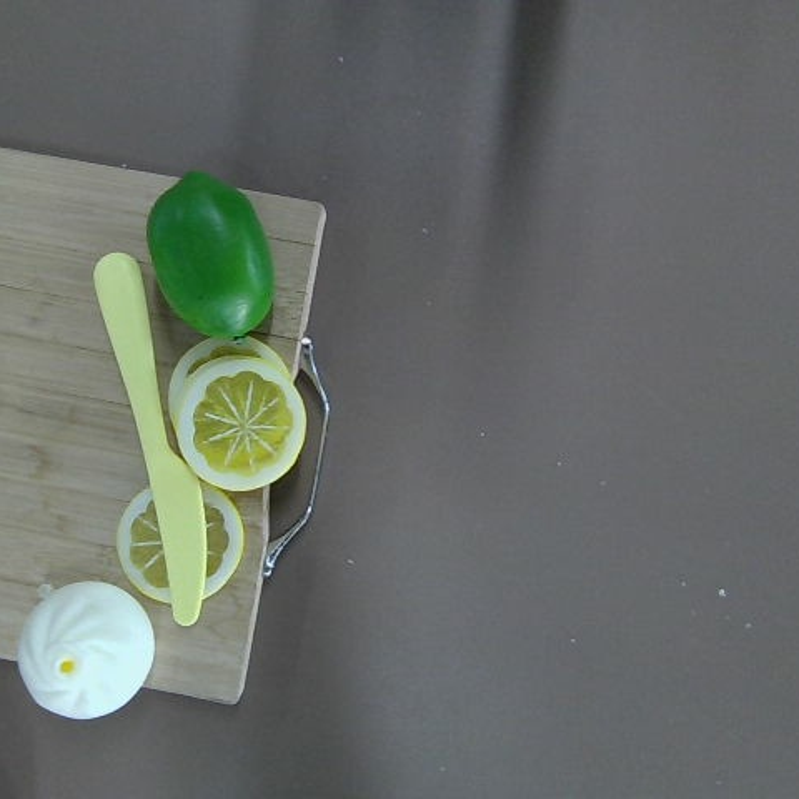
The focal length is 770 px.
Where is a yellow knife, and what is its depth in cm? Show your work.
Location: (119, 278)
Edges: (116, 254), (200, 608)
Apparent size = √((200 − 116)² + (608 − 254)²) = 364 px
True size ≈ 16.8 cm
Depth = focal length × true size ÷ apparent size = 770 × 16.8 ÷ 364 = 35.5 cm
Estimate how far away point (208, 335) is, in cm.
33.4
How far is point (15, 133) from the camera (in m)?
0.379
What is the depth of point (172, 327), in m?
0.360
